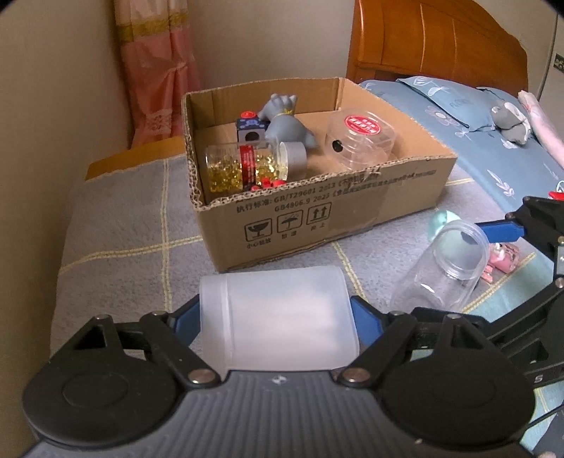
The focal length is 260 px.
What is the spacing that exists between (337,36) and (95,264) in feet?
4.18

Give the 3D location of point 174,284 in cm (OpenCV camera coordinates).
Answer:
(-8.7, 4.0, 20.4)

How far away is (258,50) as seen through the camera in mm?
918

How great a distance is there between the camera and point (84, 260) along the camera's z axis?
20.9cm

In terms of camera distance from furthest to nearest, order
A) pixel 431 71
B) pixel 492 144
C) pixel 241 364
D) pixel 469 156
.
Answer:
pixel 431 71 > pixel 492 144 > pixel 469 156 > pixel 241 364

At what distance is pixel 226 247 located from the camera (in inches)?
7.37

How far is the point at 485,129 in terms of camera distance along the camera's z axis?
2.432ft

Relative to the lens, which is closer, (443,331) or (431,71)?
(443,331)

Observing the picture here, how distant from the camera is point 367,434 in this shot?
4.0cm

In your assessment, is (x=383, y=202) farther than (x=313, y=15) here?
No

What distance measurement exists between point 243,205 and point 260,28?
1086 millimetres

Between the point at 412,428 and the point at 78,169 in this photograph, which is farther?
the point at 78,169

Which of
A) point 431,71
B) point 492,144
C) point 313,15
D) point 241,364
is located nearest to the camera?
point 241,364

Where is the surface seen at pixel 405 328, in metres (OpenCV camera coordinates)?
(0.045, 0.033, 0.082)

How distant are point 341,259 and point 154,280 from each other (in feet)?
0.54

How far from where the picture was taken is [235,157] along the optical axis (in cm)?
22.1

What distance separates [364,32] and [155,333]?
118.0 centimetres

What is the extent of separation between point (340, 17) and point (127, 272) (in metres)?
1.28

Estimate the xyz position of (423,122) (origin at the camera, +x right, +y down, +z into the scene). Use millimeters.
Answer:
(472, -373, 708)

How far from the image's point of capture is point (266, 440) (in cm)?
4.0

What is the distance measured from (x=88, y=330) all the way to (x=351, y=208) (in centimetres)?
19.5

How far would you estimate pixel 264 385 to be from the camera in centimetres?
5.6

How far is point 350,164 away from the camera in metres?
0.28
